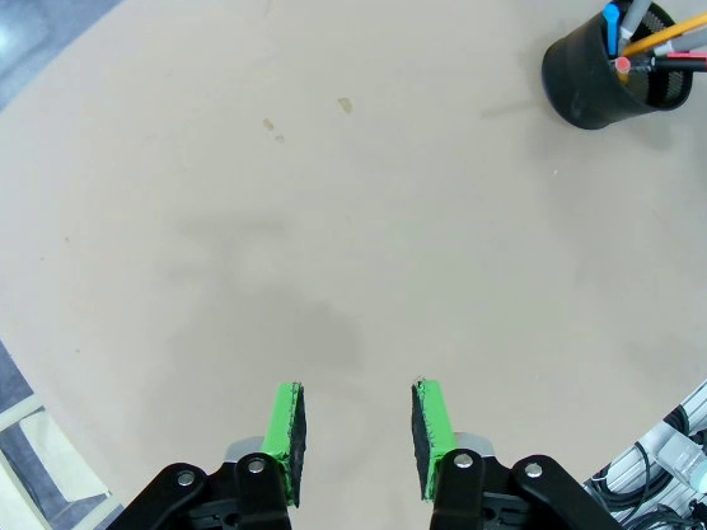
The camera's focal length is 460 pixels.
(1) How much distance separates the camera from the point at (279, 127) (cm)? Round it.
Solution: The camera is separated from the point at (279, 127) by 33 cm.
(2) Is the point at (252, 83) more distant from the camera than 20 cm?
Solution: Yes.
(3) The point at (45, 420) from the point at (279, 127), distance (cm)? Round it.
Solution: The distance of the point at (45, 420) from the point at (279, 127) is about 122 cm.
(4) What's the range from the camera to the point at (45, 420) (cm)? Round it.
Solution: The z-distance from the camera to the point at (45, 420) is 106 cm.
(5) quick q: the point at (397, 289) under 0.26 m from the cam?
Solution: No.
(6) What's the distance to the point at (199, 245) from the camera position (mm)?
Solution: The range from the camera to the point at (199, 245) is 334 mm.
